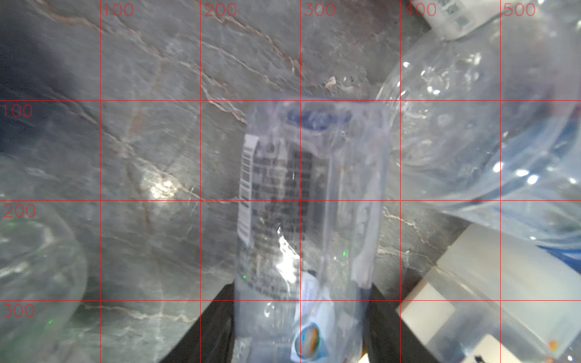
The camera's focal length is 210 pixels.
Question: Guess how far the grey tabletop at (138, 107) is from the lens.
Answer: The distance between the lens and the grey tabletop at (138, 107) is 8.7 cm.

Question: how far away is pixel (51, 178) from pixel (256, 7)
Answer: The estimated distance from pixel (51, 178) to pixel (256, 7) is 10.7 cm.

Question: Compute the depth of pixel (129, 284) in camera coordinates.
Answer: Pixel (129, 284) sits 10.4 cm from the camera.

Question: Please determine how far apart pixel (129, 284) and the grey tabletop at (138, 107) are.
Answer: The direct distance between pixel (129, 284) and the grey tabletop at (138, 107) works out to 7.9 cm.

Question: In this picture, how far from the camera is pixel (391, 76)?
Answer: In this image, the depth of pixel (391, 76) is roughly 10.6 cm.

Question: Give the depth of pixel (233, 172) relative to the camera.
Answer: Measured from the camera, pixel (233, 172) is 10.1 cm away.

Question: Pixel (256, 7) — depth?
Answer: Measured from the camera, pixel (256, 7) is 8.6 cm away.

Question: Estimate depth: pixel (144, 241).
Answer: The depth of pixel (144, 241) is 10.1 cm.

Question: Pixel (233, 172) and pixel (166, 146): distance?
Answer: The straight-line distance between pixel (233, 172) and pixel (166, 146) is 3.1 cm.

